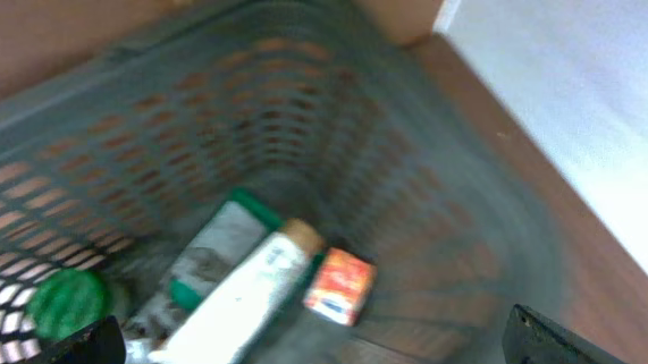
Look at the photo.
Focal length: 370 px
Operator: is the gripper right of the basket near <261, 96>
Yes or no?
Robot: yes
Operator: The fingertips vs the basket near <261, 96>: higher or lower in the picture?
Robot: lower
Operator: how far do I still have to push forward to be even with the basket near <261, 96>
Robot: 285 mm
